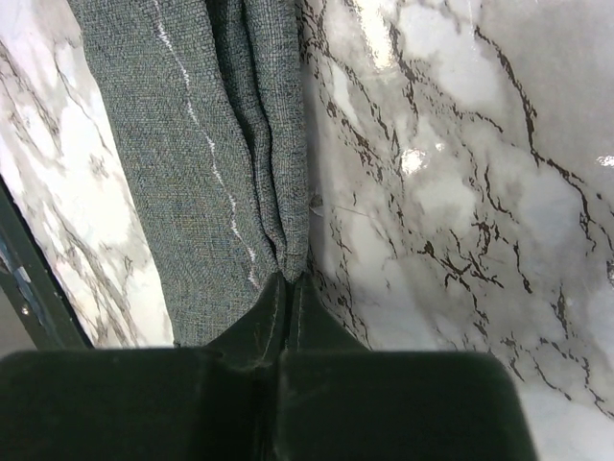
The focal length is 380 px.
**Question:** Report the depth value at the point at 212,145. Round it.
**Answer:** 14 cm

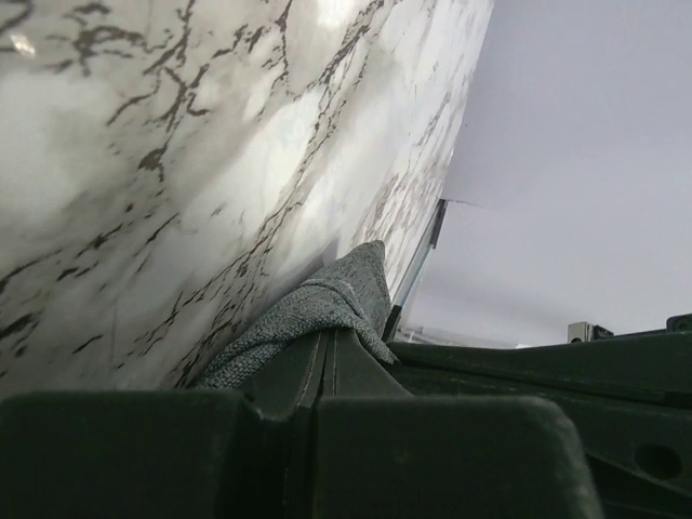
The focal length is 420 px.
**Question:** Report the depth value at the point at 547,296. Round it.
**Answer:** 67 cm

